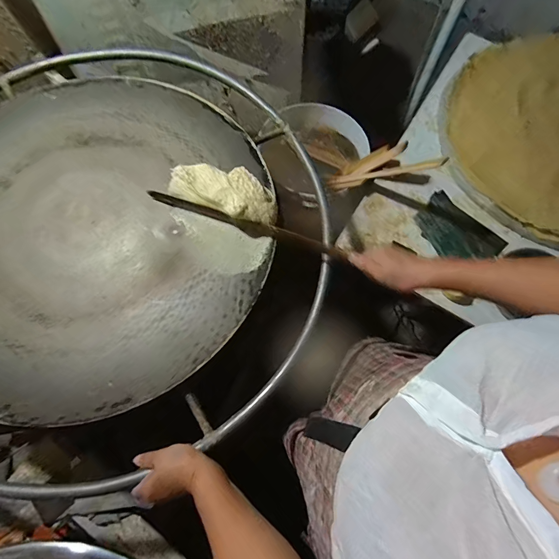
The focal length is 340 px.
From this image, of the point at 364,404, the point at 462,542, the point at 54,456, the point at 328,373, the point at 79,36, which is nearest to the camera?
the point at 462,542

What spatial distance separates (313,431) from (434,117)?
2.706ft

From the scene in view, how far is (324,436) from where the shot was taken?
46.8cm

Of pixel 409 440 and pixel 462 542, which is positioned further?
pixel 409 440

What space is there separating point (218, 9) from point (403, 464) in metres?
0.976

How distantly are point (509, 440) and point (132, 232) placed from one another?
56.1 centimetres

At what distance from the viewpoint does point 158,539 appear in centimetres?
61.8

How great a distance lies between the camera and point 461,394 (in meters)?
0.241

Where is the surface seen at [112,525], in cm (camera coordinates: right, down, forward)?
(-29.9, 44.1, 61.5)

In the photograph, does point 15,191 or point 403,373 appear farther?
point 15,191

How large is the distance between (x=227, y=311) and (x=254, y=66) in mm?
724

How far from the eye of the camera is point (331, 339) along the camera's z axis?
1.360 m

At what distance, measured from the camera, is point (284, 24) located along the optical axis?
835 mm

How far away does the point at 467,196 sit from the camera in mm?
807

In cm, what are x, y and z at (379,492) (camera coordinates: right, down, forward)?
(6.3, 13.4, 21.6)

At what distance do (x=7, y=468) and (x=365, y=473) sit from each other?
1302mm

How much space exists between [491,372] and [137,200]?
57.4 cm

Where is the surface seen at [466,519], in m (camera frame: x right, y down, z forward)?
(0.100, 0.128, 0.183)

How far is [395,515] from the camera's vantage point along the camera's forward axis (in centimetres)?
20.1

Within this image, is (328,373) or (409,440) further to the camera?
(328,373)

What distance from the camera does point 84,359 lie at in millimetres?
503

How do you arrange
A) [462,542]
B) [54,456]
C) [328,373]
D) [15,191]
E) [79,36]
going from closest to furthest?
[462,542], [15,191], [54,456], [79,36], [328,373]

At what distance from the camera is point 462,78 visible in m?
0.912
